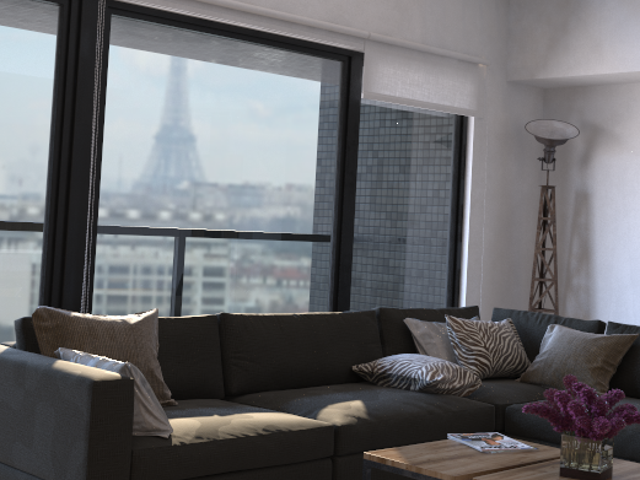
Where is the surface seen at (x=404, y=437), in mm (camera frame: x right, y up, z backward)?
(342, -790, -4413)

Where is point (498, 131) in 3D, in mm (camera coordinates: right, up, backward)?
(1102, 668, -6662)

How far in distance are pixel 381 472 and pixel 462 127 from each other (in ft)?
9.13

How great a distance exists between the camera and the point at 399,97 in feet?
19.8

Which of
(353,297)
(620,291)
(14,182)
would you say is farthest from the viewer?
(620,291)

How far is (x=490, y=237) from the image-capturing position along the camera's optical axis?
666cm

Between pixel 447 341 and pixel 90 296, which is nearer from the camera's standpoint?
pixel 90 296

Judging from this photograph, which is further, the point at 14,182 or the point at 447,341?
the point at 447,341

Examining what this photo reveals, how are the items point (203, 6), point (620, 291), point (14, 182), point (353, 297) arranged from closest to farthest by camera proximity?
point (14, 182)
point (203, 6)
point (353, 297)
point (620, 291)

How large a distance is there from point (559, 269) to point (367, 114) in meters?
1.74

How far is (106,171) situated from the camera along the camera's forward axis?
16.2ft

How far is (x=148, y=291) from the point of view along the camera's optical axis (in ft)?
16.8

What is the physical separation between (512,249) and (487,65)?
3.85 feet

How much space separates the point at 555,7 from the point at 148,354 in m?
3.53

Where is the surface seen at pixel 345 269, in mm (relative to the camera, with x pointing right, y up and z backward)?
(141, -158, -5914)

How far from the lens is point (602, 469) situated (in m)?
3.34

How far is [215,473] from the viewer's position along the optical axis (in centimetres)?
380

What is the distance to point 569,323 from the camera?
546cm

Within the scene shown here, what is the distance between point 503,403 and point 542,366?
0.47 meters

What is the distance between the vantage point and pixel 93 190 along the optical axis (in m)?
4.87

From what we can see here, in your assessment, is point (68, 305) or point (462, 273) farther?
point (462, 273)

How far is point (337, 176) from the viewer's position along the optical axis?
588 cm

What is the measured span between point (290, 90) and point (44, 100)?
4.54ft
